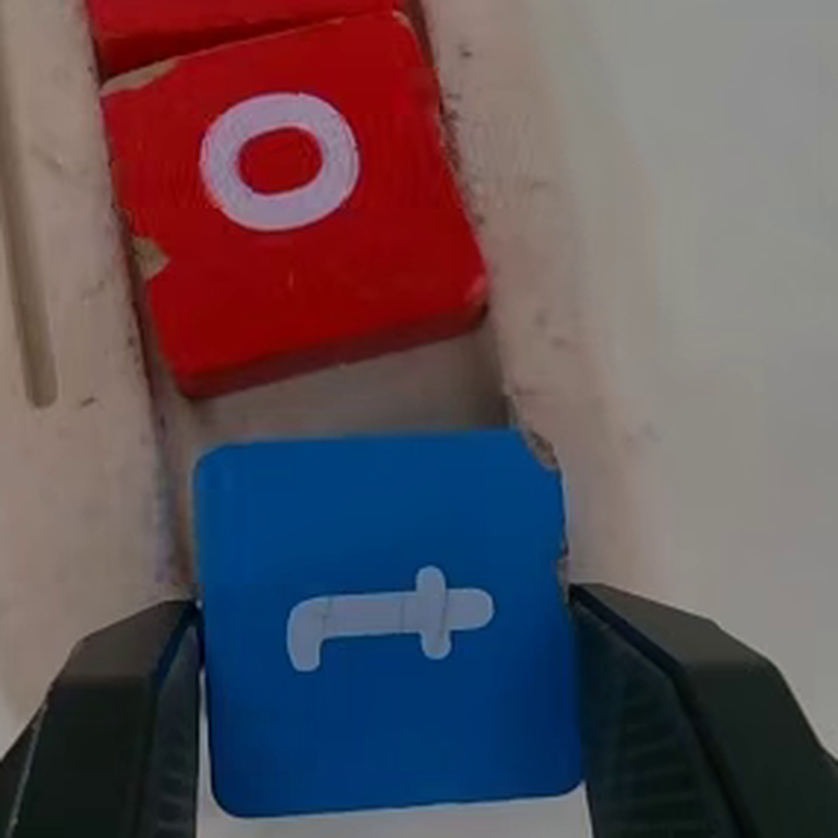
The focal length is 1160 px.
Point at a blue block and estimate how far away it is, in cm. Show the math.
Pixel: (388, 640)
Edges: (375, 439), (398, 804)
Span in the image = sqrt((398 - 375)**2 + (804 - 439)**2) = 366 px
Physical span ~ 3.0 cm
Distance from the camera = focal length * physical span / span in the image = 1160 * 3.0 / 366 = 9.5 cm
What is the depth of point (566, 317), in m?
0.12
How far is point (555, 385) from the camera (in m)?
0.11
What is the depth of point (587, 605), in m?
0.10
